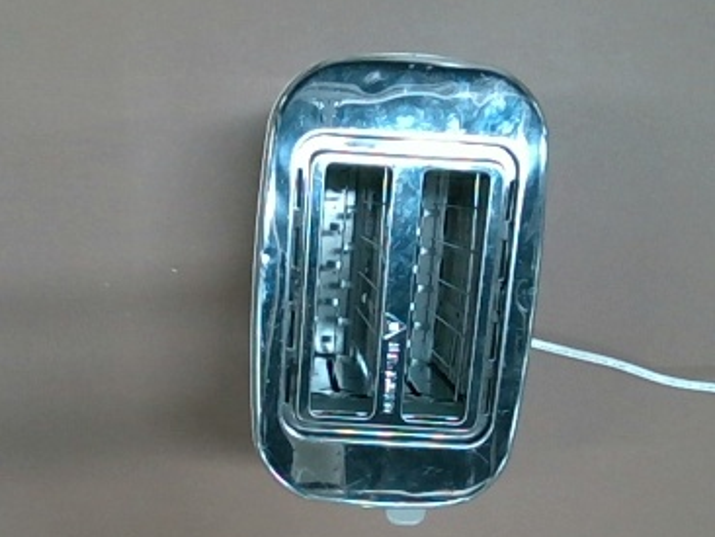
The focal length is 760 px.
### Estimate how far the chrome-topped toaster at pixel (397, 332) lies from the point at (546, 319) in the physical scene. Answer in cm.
Around 22.9 cm.

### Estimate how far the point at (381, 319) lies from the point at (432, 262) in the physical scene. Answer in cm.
Around 7.9 cm.

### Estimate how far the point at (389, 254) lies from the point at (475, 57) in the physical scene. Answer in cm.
Around 23.8 cm.

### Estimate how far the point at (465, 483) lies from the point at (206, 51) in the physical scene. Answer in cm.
Around 35.8 cm.

